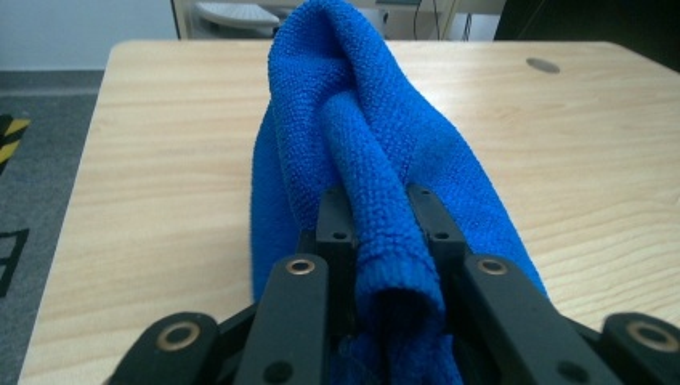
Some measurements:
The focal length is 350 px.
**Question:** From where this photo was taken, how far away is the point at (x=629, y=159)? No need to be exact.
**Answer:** 342 mm

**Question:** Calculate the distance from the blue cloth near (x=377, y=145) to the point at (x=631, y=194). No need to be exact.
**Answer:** 312 mm

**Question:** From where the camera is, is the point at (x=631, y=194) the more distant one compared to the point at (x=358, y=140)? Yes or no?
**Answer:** yes

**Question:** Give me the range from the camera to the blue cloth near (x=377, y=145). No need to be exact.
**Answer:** 103 mm

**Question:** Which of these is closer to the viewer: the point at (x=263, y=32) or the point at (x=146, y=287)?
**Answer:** the point at (x=146, y=287)

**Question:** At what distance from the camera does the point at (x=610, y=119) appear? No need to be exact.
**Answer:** 401 mm

